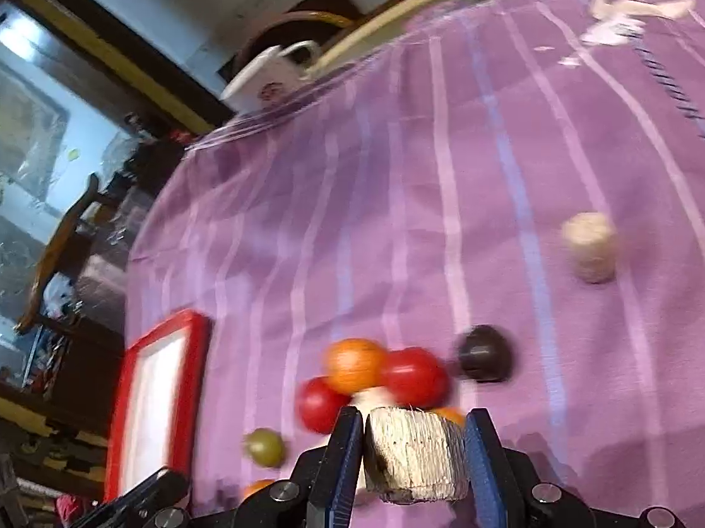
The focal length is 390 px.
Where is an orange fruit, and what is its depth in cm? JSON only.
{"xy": [354, 361], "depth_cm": 19.0}
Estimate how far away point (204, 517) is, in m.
0.070
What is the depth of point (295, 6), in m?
1.182
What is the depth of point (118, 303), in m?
0.706
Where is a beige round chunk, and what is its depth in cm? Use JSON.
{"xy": [589, 233], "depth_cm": 15.3}
